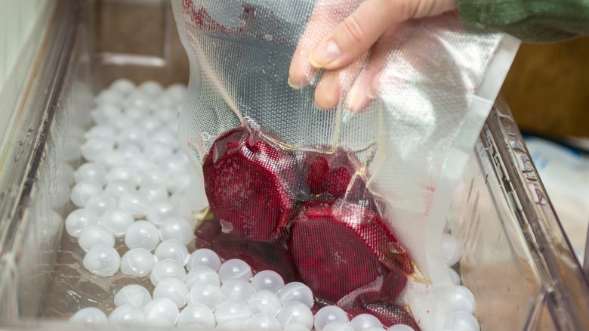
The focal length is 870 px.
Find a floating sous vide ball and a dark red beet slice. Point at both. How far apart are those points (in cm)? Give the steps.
Floating sous vide ball: pixel (89, 317), depth ≈ 45.0 cm
Dark red beet slice: pixel (342, 250), depth ≈ 47.9 cm
Difference in the image plane ≈ 13.6 cm
Depth difference = 47.9 - 45.0 = 2.9 cm
Straight-line distance = √(difference in the image plane² + depth difference²) = √(13.6² + 2.9²) = 13.9 cm
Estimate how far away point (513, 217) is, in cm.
49.1
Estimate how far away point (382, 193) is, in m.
0.473
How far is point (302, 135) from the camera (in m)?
0.484
